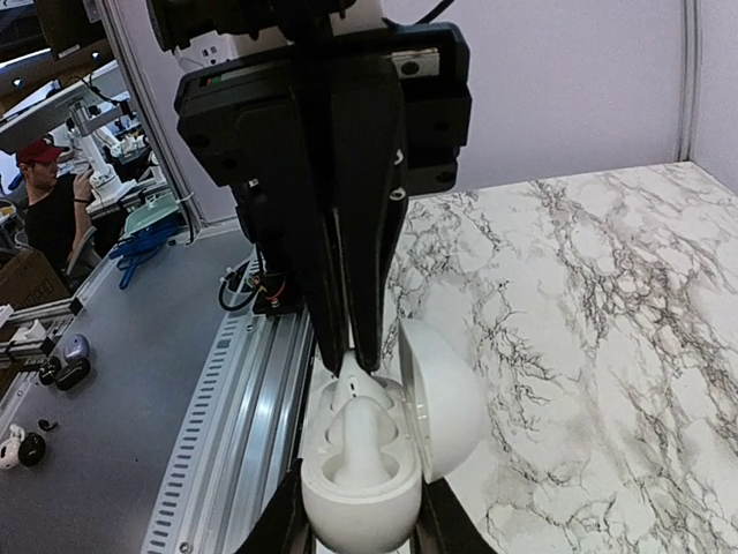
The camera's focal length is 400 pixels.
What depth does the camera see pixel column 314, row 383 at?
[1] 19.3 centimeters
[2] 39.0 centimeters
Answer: [2]
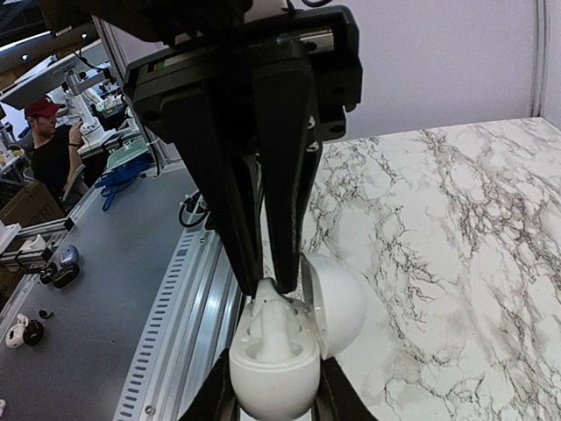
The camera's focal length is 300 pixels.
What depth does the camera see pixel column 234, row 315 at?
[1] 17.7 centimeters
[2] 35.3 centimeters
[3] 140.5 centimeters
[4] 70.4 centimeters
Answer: [2]
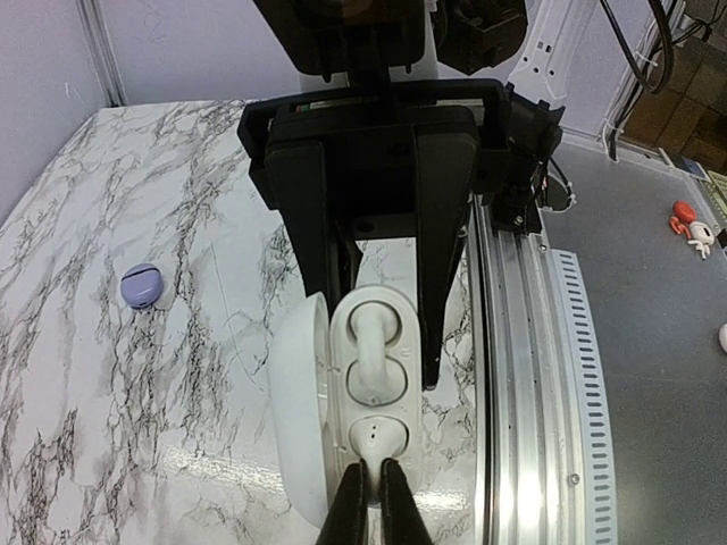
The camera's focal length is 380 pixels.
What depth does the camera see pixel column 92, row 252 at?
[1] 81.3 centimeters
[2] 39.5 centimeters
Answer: [2]
